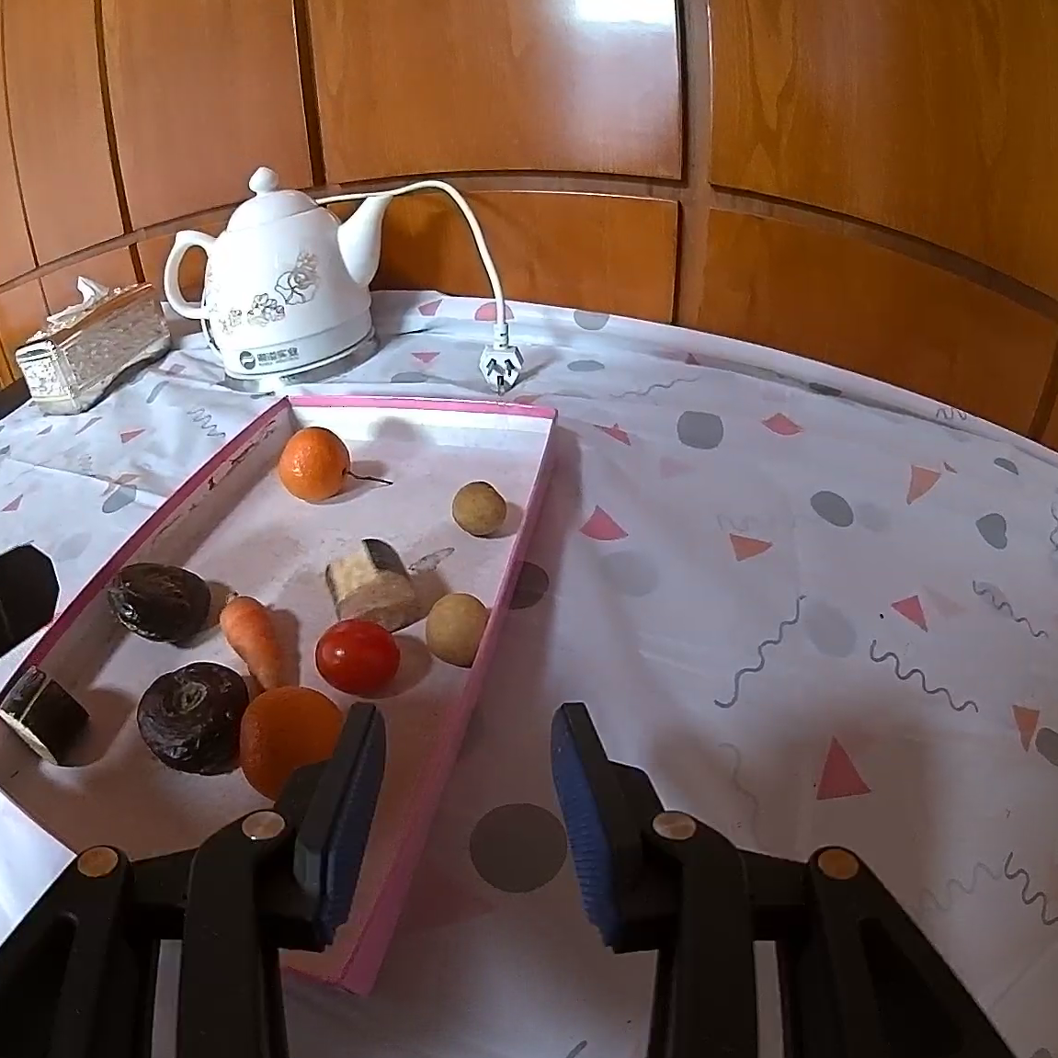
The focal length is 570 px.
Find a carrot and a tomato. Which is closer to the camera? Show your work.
Carrot: pixel (246, 623), depth ≈ 22.0 cm
Tomato: pixel (358, 656), depth ≈ 19.9 cm
Compare the depths: 19.9 < 22.0
Answer: tomato
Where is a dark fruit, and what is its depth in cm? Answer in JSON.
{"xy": [159, 603], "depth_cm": 21.8}
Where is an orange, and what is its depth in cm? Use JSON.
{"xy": [292, 727], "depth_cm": 16.3}
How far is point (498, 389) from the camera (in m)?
0.415
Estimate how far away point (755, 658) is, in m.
0.218
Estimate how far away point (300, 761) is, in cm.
15.8
